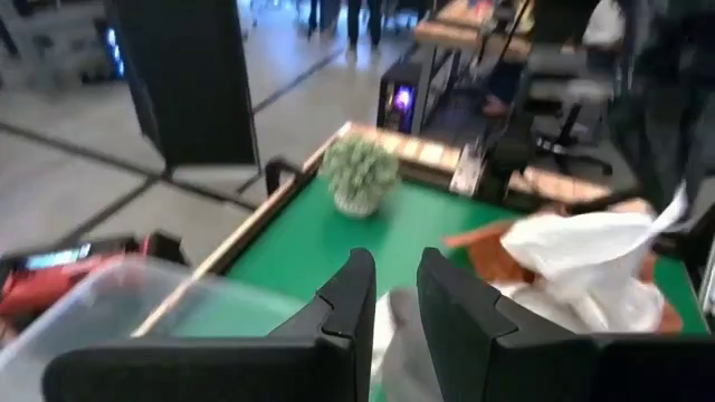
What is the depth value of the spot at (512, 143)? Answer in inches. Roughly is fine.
26 in

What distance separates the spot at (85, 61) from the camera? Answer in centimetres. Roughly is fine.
297 cm

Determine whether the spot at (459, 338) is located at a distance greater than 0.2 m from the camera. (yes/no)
no

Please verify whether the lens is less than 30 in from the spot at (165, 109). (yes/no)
no

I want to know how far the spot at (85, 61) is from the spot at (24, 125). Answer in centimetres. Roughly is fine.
85 cm

